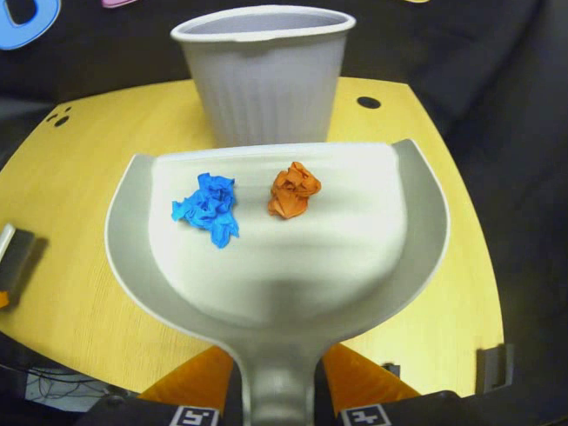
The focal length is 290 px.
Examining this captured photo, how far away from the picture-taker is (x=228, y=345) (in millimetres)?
105

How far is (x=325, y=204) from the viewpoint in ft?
0.546

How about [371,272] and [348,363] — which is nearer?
[348,363]

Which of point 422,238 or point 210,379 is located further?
point 422,238

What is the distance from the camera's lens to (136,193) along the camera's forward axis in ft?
0.542

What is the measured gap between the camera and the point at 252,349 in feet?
0.351

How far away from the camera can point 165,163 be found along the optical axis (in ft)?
0.604

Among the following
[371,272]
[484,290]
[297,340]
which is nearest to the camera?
[297,340]

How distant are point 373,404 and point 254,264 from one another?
0.343 ft

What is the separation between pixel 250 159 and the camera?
7.12 inches

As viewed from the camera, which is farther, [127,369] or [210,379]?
[127,369]

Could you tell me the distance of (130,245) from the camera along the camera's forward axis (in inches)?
5.67

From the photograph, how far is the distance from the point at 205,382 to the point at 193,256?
8.9 centimetres

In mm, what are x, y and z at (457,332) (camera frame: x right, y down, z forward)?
(167, 128, 203)

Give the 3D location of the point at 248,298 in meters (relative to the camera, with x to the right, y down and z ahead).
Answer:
(-0.019, 0.052, 0.142)

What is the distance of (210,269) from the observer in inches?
5.98

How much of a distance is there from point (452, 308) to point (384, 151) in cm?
18.4

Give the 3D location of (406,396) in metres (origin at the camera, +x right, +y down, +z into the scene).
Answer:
(0.042, 0.070, 0.067)

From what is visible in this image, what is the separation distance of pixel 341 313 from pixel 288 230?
6.1cm

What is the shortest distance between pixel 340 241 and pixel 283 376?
0.293 feet

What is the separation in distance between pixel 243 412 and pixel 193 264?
10.4 cm

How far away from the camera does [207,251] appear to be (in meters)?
0.158

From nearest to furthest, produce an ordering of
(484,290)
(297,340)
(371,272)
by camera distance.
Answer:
(297,340)
(371,272)
(484,290)
